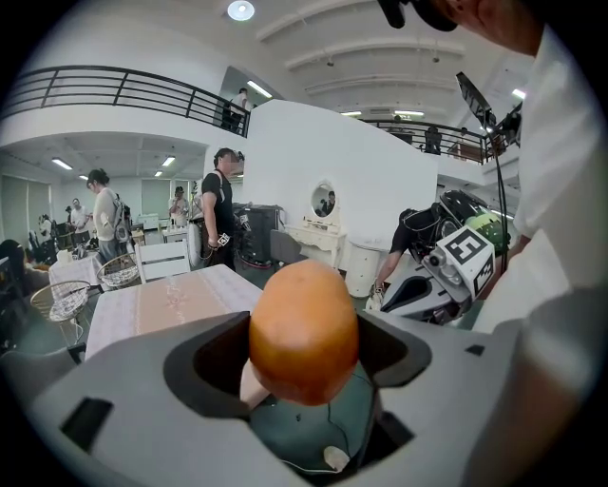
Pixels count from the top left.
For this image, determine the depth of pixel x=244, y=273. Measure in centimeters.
223.8 cm.
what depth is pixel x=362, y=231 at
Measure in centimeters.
224.6 cm.
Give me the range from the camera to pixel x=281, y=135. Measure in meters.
2.622 m.
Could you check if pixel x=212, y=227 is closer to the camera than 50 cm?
No.
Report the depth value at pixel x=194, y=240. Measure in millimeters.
1110 mm.
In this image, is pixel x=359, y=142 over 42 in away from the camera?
Yes.
